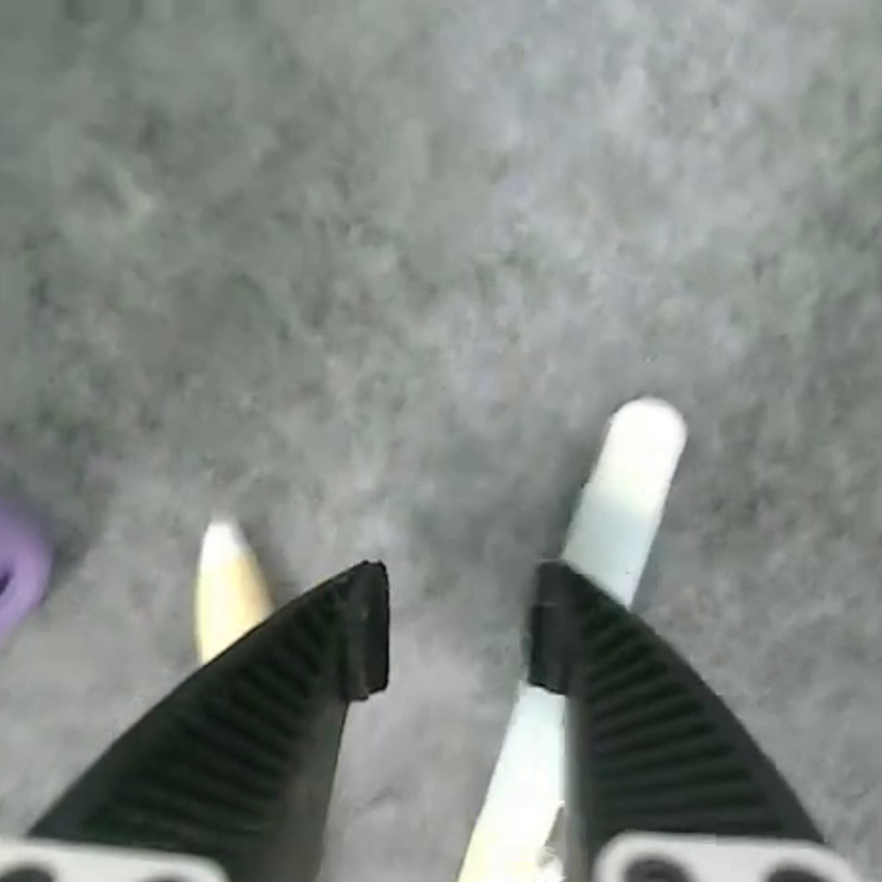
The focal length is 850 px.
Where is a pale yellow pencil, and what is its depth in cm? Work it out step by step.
Location: (225, 586)
Opposite edges: (195, 592), (267, 587)
Size in pixels = sqrt((267 - 195)^2 + (592 - 587)^2) = 72 px
Real size ≈ 1.1 cm
Distance = focal length * real size / size in pixels = 850 * 1.1 / 72 = 13.0 cm
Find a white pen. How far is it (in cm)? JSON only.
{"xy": [605, 520], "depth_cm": 13.4}
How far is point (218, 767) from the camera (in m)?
0.089
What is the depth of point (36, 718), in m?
0.138
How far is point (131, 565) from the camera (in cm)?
13.3
